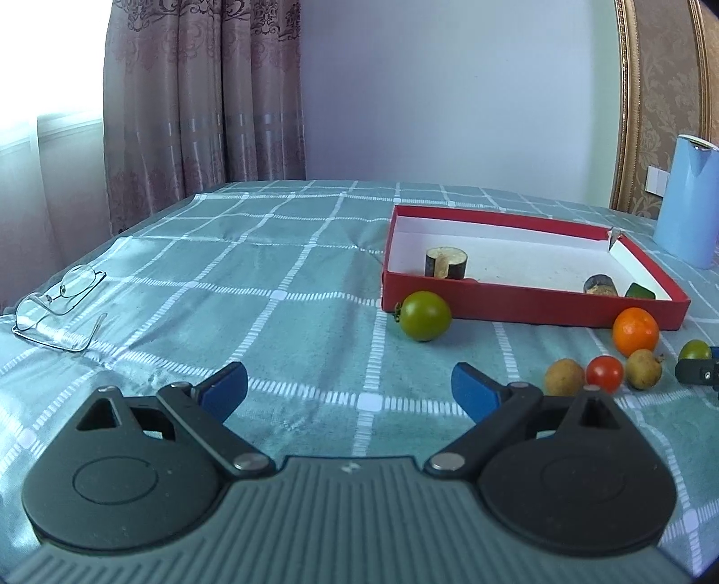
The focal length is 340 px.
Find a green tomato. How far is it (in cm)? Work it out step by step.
Position in the image: (423, 315)
Opposite edges: (403, 331), (444, 300)
Apparent span = √((444 − 403)² + (331 − 300)²) = 51 px
True span ≈ 3.4 cm
Distance from the camera = focal length × true span ÷ apparent span = 340 × 3.4 ÷ 51 = 22.7 cm
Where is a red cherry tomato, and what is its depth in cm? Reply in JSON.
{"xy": [605, 372], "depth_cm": 16.1}
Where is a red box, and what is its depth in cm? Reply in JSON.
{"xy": [528, 266], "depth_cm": 32.6}
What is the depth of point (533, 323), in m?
0.238
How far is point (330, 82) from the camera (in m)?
1.161
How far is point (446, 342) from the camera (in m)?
0.224
